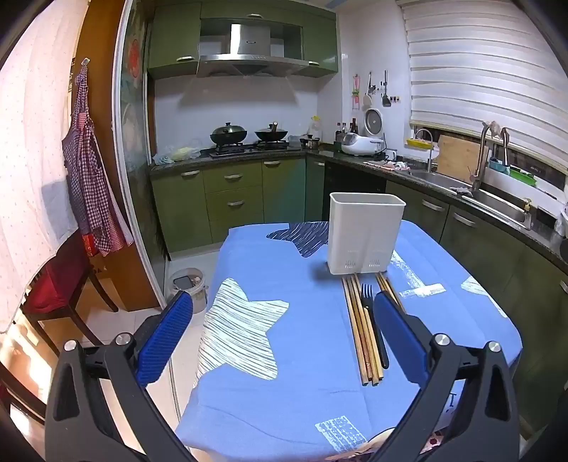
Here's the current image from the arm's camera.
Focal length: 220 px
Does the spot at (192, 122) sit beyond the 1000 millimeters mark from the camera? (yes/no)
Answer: yes
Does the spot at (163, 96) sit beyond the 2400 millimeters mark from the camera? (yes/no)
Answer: no
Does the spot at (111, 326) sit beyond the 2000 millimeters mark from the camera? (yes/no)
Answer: no
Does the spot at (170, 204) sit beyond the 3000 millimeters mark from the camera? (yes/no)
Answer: no
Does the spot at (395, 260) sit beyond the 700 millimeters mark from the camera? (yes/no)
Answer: no
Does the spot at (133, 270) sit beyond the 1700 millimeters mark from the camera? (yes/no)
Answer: no
